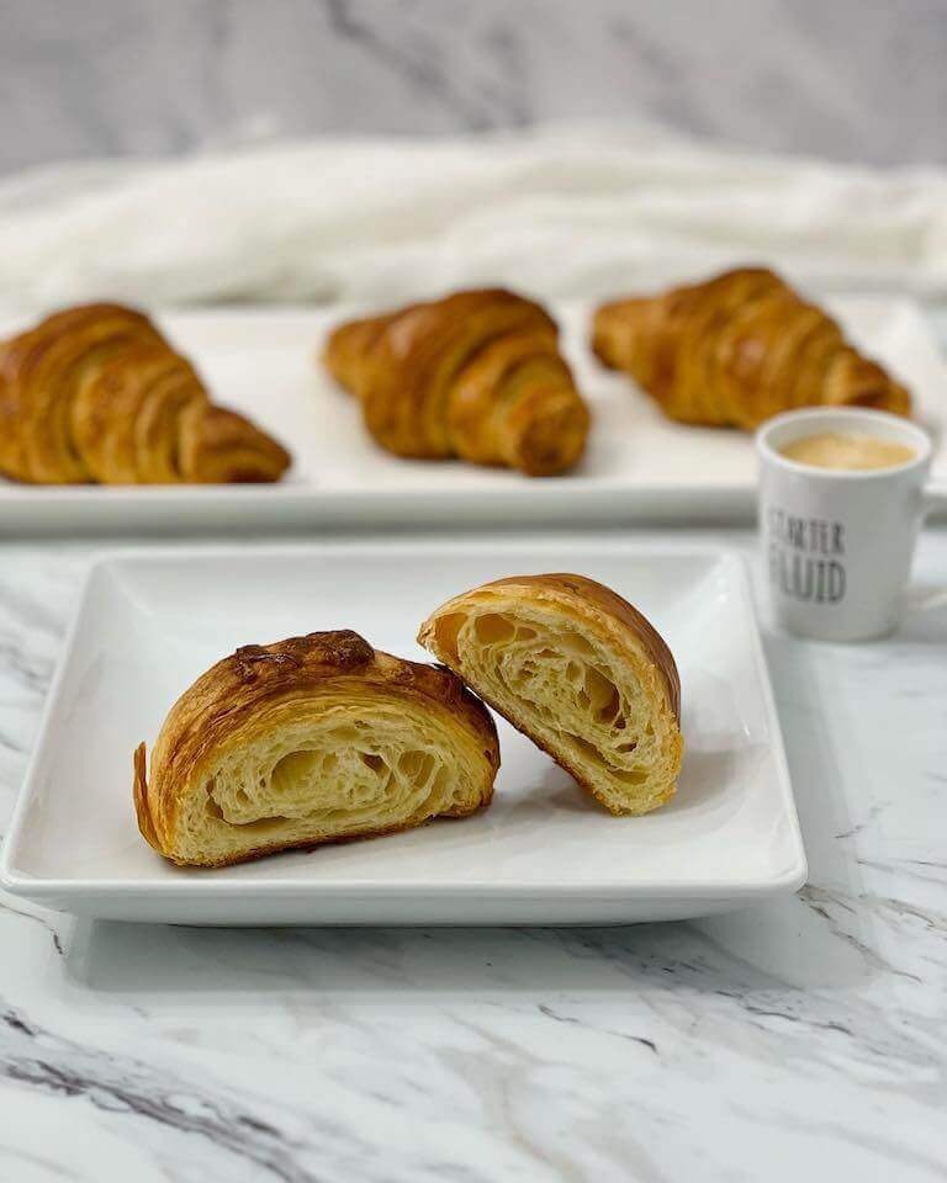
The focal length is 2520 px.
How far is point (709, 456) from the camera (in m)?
0.845
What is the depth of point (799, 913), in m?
0.605
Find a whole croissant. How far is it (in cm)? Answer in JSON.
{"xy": [740, 351], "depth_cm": 84.5}
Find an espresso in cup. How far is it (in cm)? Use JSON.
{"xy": [840, 518], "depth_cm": 69.7}
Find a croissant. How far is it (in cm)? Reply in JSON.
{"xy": [311, 751], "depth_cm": 60.2}
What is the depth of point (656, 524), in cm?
80.2
